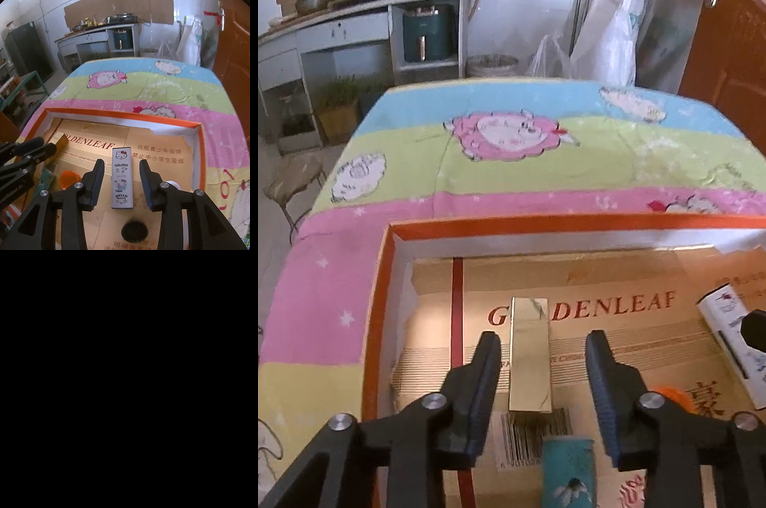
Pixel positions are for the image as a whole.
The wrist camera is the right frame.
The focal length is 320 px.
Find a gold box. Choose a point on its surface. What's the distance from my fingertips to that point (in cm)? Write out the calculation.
Where the fingertips would meet: at (545, 340), depth ≈ 13.1 cm
Gold box: at (530, 353), depth ≈ 13.5 cm
Forward = object depth - fingertip depth = 13.5 - 13.1 = 0.4 cm
Right of the fingertips ≈ -0.7 cm
Down from the fingertips ≈ 0.7 cm
Distance = √(forward² + right² + down²) = √(0.4² + (-0.7)² + 0.7²) = 1.1 cm
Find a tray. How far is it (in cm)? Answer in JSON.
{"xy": [377, 311], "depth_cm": 13.5}
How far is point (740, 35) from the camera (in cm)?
54.9
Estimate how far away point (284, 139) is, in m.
1.266
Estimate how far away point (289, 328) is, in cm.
14.3
